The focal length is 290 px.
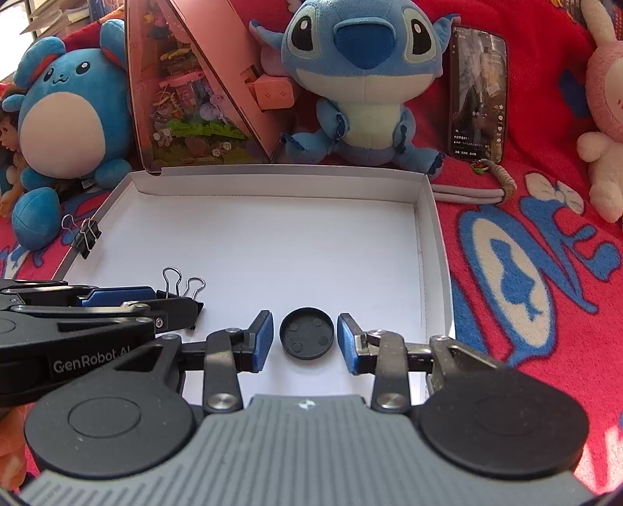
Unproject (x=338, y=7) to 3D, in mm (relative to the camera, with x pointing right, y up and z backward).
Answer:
(23, 187, -167)

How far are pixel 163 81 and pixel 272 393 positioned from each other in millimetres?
316

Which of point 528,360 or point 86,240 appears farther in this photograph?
point 86,240

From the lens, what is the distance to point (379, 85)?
0.207 m

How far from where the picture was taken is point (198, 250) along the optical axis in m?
0.227

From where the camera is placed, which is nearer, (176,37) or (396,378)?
(396,378)

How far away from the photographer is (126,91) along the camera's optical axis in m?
0.262

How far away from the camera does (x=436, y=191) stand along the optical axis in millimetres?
242

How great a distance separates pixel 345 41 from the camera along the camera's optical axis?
0.179m

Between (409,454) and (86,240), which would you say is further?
(86,240)

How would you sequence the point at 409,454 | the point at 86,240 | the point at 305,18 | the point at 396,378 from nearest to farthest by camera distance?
the point at 409,454
the point at 396,378
the point at 305,18
the point at 86,240

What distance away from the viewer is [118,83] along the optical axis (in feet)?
0.817

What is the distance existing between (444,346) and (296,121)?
26.8cm

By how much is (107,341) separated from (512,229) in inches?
11.39

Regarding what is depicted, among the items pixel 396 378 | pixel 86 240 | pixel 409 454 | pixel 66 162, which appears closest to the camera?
pixel 409 454

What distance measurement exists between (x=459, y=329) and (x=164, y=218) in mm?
267

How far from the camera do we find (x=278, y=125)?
288 mm

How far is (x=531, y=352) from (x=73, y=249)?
0.381m

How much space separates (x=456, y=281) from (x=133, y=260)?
0.264 m

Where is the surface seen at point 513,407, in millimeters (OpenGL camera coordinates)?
(45, -35, -45)

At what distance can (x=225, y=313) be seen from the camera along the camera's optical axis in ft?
0.622

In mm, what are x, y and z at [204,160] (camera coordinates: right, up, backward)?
(-117, 99, -303)

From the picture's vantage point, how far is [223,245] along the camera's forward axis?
228 mm
